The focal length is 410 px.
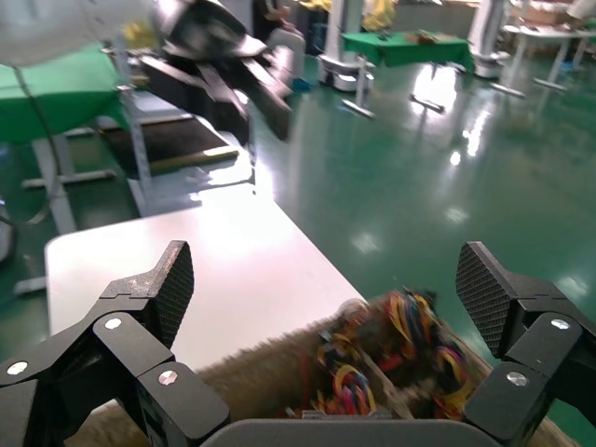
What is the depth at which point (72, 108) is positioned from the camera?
1305mm

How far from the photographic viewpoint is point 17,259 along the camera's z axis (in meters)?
1.892

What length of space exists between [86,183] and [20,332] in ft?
3.675

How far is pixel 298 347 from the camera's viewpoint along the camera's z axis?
1.355 ft

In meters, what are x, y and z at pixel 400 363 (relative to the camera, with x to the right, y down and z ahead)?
(0.110, 0.150, 0.432)

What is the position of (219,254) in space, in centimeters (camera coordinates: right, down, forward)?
(-18.3, 7.3, 94.8)

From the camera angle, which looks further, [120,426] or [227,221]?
[227,221]

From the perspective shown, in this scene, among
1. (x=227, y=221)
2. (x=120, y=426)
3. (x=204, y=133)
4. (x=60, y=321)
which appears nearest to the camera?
(x=120, y=426)

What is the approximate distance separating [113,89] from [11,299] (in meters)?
1.027

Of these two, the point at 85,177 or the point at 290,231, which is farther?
the point at 85,177

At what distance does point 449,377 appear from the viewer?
370 millimetres

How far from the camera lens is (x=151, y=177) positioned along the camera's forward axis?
5.764 feet

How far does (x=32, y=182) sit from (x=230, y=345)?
2239 mm

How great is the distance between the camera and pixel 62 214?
1.556 m

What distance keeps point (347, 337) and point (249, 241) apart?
609 mm

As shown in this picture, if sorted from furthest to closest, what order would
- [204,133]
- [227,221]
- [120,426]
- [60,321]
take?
[204,133] → [227,221] → [60,321] → [120,426]

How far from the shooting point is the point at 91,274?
0.880 m

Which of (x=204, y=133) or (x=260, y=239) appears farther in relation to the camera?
(x=204, y=133)

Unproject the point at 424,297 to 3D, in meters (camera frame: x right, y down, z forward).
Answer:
(0.134, 0.079, 0.430)

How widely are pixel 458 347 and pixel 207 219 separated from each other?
31.69 inches

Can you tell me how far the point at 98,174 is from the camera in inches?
96.34

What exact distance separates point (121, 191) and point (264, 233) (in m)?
1.657

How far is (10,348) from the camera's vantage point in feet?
4.881
